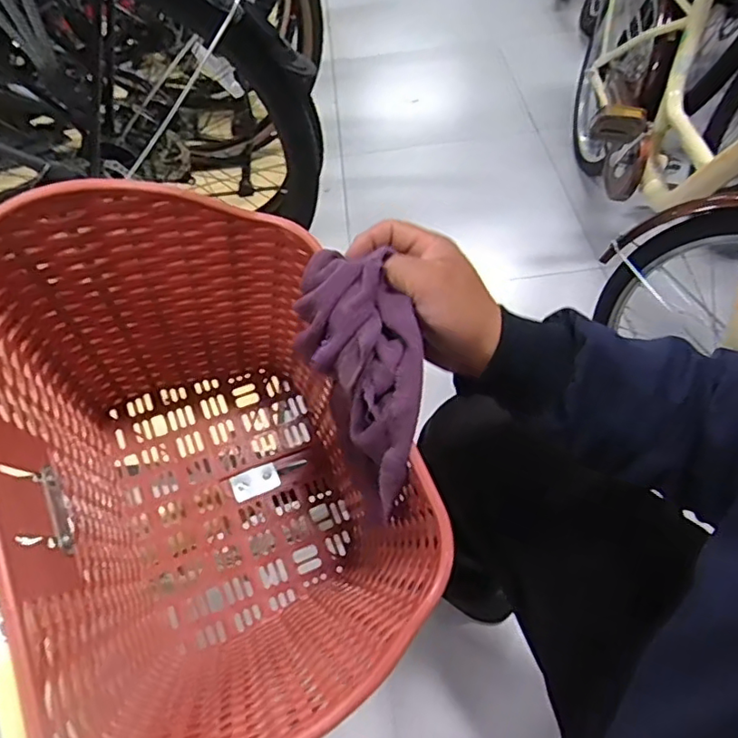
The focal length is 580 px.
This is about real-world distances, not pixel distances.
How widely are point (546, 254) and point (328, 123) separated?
2.806 feet

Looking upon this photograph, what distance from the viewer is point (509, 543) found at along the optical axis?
0.575m

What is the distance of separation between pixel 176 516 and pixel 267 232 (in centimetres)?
28.9

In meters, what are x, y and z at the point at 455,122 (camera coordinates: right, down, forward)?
(0.260, -0.739, 1.750)

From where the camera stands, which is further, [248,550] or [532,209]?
[532,209]

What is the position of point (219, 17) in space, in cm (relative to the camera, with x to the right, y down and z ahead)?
(-19.4, -45.6, 75.7)

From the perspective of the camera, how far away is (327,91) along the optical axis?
6.445 ft

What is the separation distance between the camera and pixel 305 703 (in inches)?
12.93

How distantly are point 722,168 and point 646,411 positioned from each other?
738 millimetres

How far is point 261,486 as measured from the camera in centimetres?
57.4

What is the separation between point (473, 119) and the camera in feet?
5.736

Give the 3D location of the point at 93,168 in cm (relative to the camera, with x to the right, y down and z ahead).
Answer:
(-40.9, -29.9, 86.7)

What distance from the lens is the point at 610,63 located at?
127.6 centimetres

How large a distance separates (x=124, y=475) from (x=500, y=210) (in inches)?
49.31

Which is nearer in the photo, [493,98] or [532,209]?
[532,209]

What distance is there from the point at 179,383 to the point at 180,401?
1.9 centimetres

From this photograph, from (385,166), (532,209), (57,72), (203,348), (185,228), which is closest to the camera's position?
(185,228)

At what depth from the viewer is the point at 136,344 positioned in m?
0.530

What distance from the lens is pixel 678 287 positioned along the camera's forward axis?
3.091ft

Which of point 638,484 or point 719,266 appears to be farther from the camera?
point 719,266

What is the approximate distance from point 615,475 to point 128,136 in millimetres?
980

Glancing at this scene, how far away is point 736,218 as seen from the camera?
0.845m

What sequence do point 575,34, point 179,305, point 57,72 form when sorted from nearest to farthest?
point 179,305
point 57,72
point 575,34
